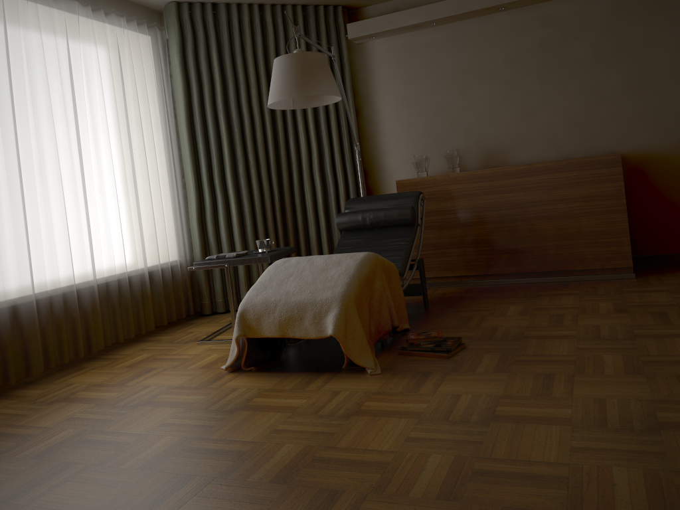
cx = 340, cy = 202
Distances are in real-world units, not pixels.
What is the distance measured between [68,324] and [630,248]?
3.77 metres

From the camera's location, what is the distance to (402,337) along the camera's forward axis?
3.29 meters

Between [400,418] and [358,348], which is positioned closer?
[400,418]

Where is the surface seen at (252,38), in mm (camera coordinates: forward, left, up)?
(4816, 722, 1341)

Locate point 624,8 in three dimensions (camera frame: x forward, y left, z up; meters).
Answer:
(4.46, -2.17, 1.47)

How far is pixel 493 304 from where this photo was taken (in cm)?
386

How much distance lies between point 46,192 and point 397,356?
7.34 feet

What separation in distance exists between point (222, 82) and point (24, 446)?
3135 millimetres

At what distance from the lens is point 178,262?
4.46m

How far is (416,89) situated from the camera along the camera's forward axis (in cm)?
513

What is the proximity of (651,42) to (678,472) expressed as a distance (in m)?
3.71

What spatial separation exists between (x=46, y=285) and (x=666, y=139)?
14.4ft

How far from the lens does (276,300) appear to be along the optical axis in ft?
9.55

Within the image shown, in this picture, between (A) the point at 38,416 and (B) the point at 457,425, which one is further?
(A) the point at 38,416

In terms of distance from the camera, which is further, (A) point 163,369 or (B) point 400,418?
(A) point 163,369

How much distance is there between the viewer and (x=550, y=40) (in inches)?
184

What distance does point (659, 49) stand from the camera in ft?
14.4

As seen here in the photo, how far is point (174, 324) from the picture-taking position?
447 centimetres

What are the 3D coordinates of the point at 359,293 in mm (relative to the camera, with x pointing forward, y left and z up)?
(2887, -96, -451)

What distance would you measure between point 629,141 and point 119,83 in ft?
12.5

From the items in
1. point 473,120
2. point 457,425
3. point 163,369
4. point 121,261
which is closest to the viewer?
point 457,425

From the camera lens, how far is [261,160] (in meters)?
4.82

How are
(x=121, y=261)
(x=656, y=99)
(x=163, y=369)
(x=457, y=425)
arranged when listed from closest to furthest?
(x=457, y=425) → (x=163, y=369) → (x=121, y=261) → (x=656, y=99)
